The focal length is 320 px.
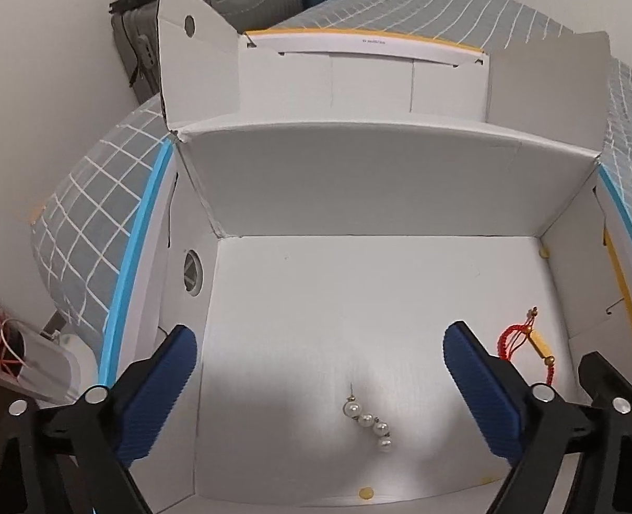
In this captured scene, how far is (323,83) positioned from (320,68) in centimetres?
2.0

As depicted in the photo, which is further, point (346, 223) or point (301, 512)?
point (346, 223)

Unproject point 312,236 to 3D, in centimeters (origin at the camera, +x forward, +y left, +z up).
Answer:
(28.4, 0.3, 1.8)

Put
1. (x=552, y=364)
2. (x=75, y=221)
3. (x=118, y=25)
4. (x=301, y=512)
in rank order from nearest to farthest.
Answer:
(x=301, y=512), (x=552, y=364), (x=75, y=221), (x=118, y=25)

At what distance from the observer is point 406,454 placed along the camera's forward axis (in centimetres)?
19.6

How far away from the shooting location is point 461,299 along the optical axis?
254 millimetres

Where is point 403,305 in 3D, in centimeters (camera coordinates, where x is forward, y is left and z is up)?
(25.3, -7.1, -4.0)

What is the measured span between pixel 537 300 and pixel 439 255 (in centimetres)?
11.1

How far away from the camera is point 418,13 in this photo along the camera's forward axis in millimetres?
627

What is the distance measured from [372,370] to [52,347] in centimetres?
88.1

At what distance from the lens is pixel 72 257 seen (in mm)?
282

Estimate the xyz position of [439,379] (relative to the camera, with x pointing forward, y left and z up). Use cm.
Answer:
(22.2, -9.4, -9.5)

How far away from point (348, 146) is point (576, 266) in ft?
0.767

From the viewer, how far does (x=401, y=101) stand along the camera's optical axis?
0.376 metres

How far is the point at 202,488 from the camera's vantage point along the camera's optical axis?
183mm

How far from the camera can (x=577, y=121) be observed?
20.2 cm

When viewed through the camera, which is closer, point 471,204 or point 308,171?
point 308,171

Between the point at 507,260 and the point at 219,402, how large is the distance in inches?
11.10

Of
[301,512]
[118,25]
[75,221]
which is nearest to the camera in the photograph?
[301,512]

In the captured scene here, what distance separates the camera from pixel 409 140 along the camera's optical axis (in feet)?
0.624

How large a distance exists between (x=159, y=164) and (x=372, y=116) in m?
0.132

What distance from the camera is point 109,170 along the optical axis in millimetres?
326
